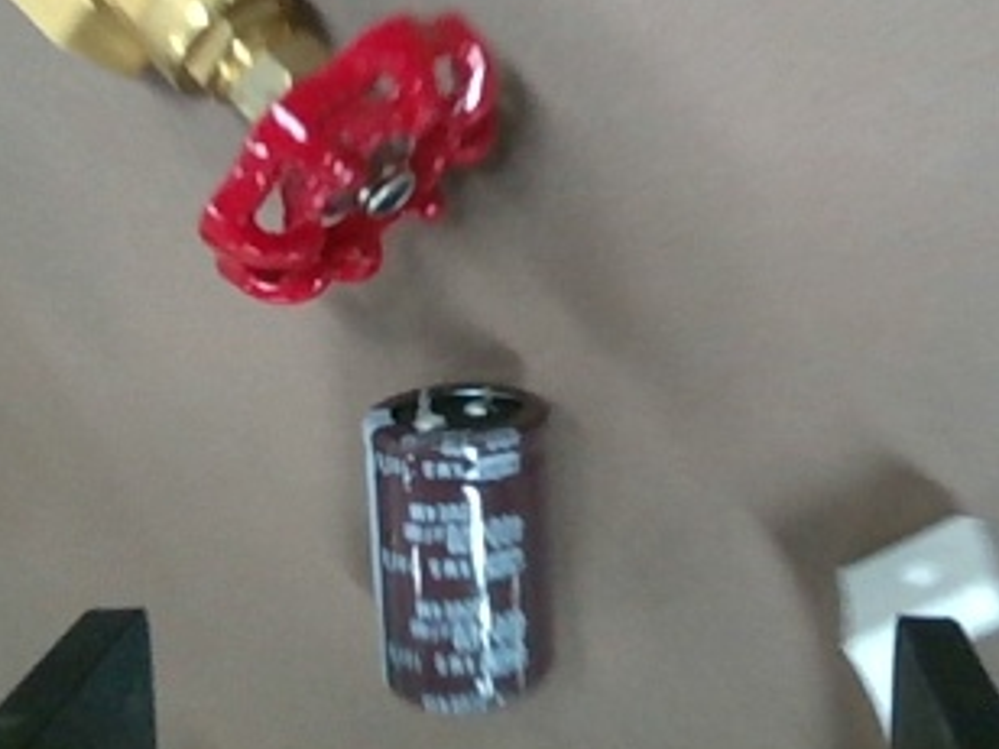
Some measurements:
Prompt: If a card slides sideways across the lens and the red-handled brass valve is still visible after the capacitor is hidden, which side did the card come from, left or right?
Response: right

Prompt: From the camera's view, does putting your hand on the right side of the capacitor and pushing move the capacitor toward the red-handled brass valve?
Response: yes

